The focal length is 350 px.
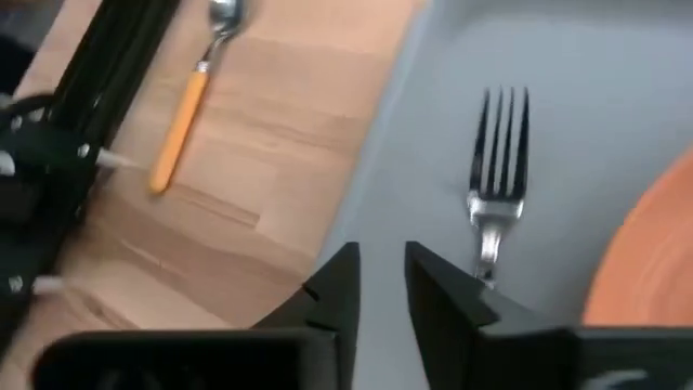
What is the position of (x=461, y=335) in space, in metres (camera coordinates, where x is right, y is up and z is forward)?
(0.020, -0.026, 0.065)

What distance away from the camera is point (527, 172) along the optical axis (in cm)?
17.2

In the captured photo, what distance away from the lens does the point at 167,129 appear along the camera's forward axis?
0.883ft

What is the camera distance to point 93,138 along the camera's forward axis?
0.286 m

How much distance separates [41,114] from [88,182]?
0.080 m

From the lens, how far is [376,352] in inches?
6.86

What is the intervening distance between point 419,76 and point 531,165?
79mm

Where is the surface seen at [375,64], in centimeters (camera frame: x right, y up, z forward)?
(1.3, 8.2, 21.9)

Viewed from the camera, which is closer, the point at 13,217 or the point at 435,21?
the point at 435,21

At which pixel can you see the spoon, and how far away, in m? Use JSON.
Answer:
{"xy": [195, 98], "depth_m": 0.261}

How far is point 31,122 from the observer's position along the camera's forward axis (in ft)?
0.902

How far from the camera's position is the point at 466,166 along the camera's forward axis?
183 millimetres

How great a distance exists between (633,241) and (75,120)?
384 millimetres

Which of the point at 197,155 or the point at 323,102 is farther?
the point at 197,155

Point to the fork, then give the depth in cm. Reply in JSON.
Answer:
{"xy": [489, 210], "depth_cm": 17.3}

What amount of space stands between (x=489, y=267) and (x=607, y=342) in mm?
139

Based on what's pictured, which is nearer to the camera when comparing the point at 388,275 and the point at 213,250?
the point at 388,275

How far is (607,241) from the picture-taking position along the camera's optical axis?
0.153 metres

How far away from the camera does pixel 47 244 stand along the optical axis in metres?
0.262
